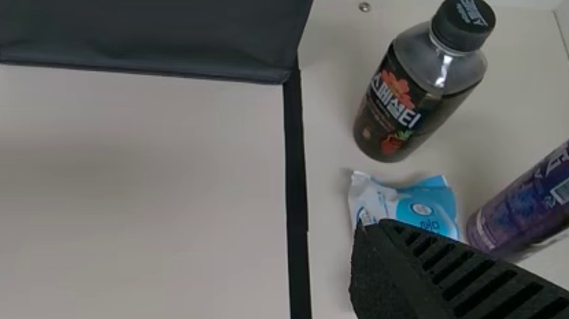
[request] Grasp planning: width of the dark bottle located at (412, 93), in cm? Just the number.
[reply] 7.5
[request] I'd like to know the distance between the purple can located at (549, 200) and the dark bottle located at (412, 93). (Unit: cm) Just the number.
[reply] 12.6
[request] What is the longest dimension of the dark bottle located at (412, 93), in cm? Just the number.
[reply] 16.3
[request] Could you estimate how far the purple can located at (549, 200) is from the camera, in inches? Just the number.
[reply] 15.3
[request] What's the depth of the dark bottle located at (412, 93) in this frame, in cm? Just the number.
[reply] 41.8
